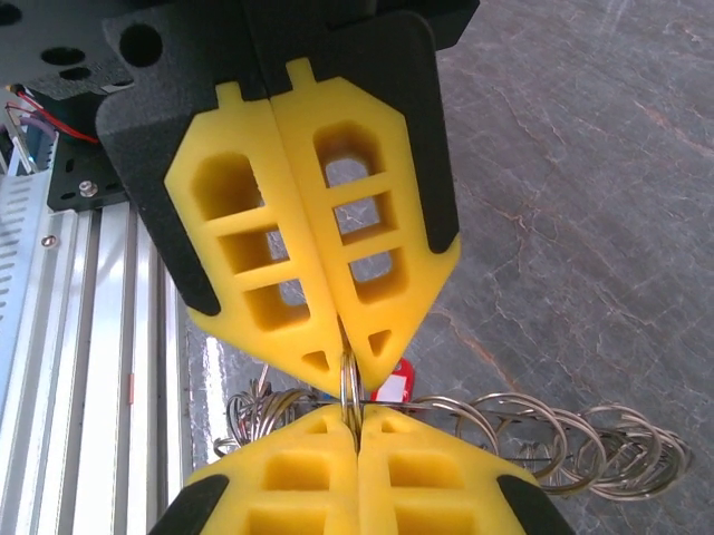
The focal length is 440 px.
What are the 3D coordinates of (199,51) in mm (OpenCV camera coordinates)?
(-25, -33, 67)

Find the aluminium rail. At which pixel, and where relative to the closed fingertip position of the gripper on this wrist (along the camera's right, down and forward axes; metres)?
(67,334), offset (-0.197, 0.012, 0.195)

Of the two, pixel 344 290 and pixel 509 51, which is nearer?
pixel 344 290

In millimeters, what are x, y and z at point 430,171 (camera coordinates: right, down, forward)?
(12, -17, 78)

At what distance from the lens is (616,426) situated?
23.3cm

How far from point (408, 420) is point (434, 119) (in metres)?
0.055

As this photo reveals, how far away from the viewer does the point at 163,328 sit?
0.289 metres

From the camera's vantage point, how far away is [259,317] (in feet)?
0.282

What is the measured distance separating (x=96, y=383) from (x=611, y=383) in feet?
1.018

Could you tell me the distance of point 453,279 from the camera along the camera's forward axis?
0.291 metres

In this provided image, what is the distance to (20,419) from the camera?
261 mm

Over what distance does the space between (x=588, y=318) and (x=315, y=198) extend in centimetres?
24.7

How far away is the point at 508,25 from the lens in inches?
17.19

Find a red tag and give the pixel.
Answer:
(397, 381)

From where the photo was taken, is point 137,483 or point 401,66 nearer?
point 401,66

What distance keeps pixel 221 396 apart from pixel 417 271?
0.700 feet

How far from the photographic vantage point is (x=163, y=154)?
70mm

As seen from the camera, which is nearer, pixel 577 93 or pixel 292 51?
pixel 292 51

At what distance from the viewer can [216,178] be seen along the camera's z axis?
77 millimetres
